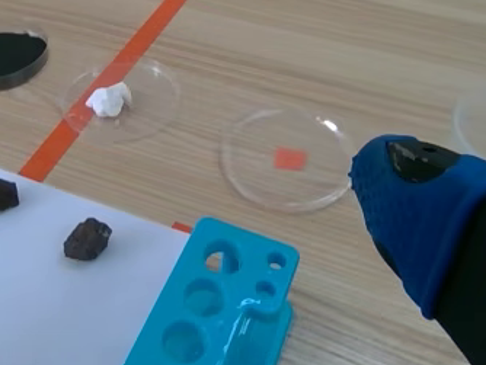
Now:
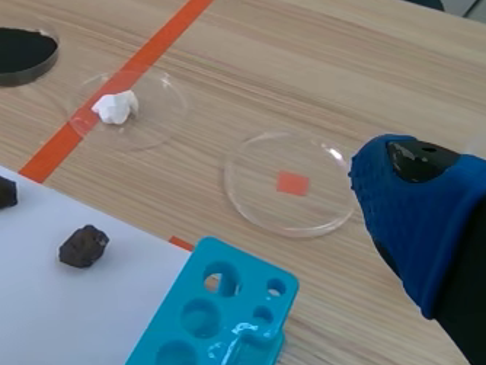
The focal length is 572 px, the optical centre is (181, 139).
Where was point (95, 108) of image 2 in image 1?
[89, 103]
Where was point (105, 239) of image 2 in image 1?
[108, 230]
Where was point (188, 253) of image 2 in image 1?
[187, 235]
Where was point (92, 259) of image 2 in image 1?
[96, 251]
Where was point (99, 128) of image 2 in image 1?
[94, 122]
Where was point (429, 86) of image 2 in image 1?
[422, 50]
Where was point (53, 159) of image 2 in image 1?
[51, 157]
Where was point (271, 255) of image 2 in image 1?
[274, 231]
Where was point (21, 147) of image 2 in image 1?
[18, 148]
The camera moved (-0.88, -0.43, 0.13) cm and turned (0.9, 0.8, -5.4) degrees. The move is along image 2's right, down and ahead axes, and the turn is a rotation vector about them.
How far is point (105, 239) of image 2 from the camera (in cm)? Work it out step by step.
Same point in image 1: (108, 230)
Lens distortion: small
Corrected for the turn = (108, 230) rotated by (-0.9, -0.8, 5.4) degrees = (91, 232)
Shift in x = 91 − 105 = -14 px
Pixels from centre = 91 − 181 = -90 px
Depth = (focal length × move right − pixels from centre × move ahead) ÷ shift = (572 × (-0.88) − (-90) × 0.13) ÷ (-14) = (-503.36 − (-11.7)) ÷ (-14) = -491.66 ÷ (-14) = 35.1 cm
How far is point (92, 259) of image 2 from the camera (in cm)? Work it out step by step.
Same point in image 1: (96, 251)
Lens distortion: small
Corrected for the turn = (96, 251) rotated by (-0.9, -0.8, 5.4) degrees = (77, 252)
Shift in x = 77 − 92 = -15 px
Pixels from centre = 77 − 181 = -104 px
Depth = (focal length × move right − pixels from centre × move ahead) ÷ shift = (572 × (-0.88) − (-104) × 0.13) ÷ (-15) = (-503.36 − (-13.52)) ÷ (-15) = -489.84 ÷ (-15) = 32.7 cm
